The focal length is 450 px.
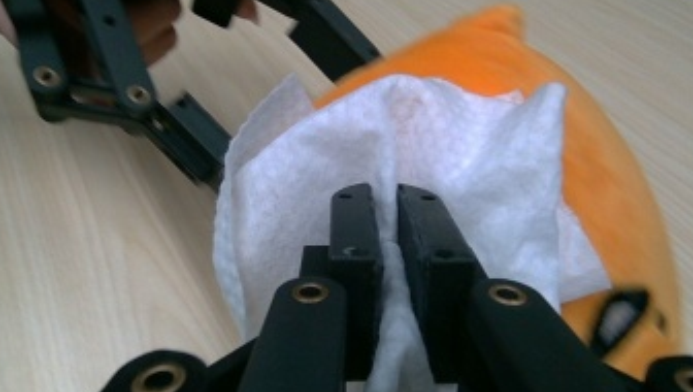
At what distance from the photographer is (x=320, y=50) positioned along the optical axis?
175 mm

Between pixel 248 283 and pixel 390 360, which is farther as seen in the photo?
pixel 248 283

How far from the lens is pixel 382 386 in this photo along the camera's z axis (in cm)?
7.4

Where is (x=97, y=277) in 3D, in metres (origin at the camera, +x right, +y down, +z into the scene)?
(-0.107, 0.035, 0.191)

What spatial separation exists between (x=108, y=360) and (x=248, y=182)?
0.110 meters

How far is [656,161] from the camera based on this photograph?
0.274 m

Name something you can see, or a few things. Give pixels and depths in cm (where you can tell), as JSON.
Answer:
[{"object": "toy", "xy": [611, 188]}, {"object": "wipe", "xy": [397, 170], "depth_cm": 11.6}]

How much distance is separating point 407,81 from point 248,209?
0.175 ft

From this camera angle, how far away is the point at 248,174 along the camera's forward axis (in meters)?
0.114

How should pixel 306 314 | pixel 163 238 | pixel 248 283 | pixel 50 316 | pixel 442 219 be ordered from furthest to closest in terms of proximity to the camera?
1. pixel 163 238
2. pixel 50 316
3. pixel 248 283
4. pixel 442 219
5. pixel 306 314

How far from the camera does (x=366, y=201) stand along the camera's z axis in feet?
0.314

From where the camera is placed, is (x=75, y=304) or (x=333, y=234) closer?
(x=333, y=234)

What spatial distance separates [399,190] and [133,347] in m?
0.133

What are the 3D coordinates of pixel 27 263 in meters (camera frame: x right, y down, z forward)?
(-0.139, 0.029, 0.192)

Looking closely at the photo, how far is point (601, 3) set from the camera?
1.325 ft

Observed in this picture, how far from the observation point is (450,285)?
0.074m

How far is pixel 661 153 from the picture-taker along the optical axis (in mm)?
279

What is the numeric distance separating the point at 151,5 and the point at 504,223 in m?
0.156
